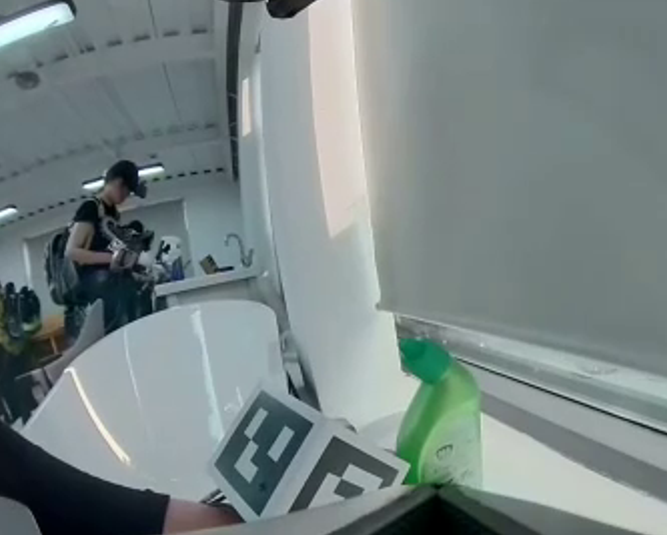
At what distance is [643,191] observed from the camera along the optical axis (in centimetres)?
13.4

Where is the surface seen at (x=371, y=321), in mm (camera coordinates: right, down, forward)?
(77, 112, 630)

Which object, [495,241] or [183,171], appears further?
[183,171]

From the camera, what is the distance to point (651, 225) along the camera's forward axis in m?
0.129

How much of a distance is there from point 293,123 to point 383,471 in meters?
0.621

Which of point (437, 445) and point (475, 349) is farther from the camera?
point (475, 349)

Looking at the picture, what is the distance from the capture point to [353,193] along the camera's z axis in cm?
62.5

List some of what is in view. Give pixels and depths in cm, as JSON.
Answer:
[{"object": "bottle", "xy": [441, 413], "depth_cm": 20.8}]

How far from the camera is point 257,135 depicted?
2.194 meters

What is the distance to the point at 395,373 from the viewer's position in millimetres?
639

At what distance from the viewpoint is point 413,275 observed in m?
0.466

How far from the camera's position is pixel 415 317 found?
1.548ft

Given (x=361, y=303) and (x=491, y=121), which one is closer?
(x=491, y=121)

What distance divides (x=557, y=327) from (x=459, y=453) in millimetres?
144

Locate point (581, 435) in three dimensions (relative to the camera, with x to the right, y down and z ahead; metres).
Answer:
(0.301, 0.203, 0.249)

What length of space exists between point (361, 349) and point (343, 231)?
0.245 metres

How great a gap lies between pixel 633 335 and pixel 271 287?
1480mm

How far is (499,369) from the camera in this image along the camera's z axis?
490mm
